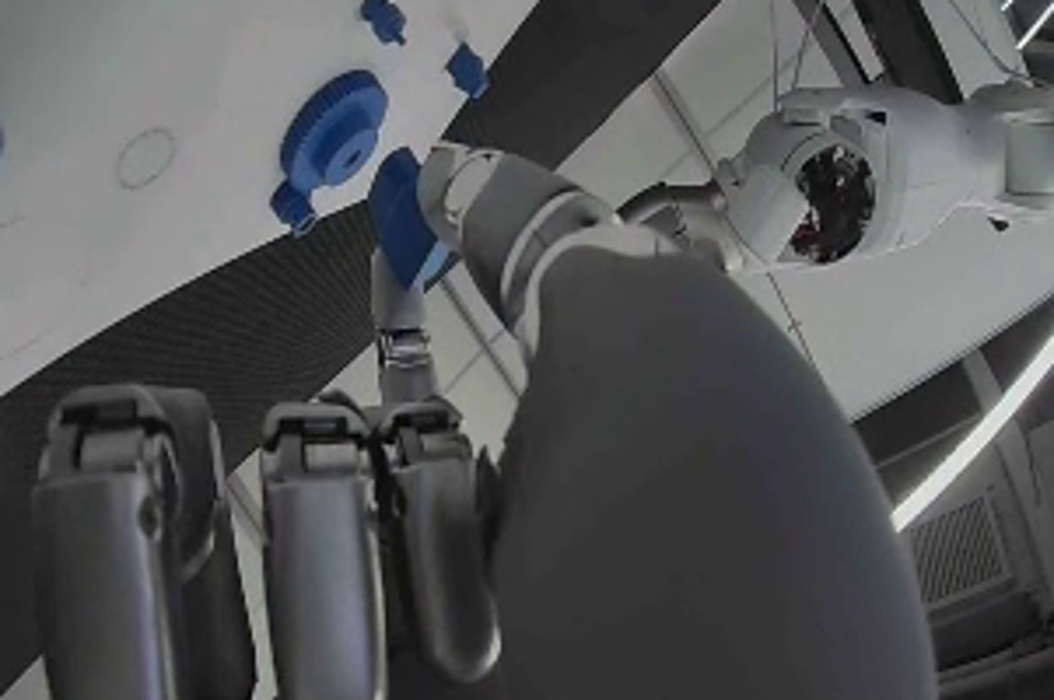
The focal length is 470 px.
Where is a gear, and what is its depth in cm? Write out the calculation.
Position in the image: (330, 127)
Opposite edges: (290, 180), (384, 86)
Span in the image = sqrt((384 - 290)^2 + (180 - 86)^2) = 133 px
True span: about 6.1 cm
Distance = focal length * true span / span in the image = 470 * 6.1 / 133 = 21.6 cm
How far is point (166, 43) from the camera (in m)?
0.109
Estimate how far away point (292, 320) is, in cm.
44.4
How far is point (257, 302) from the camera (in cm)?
34.1
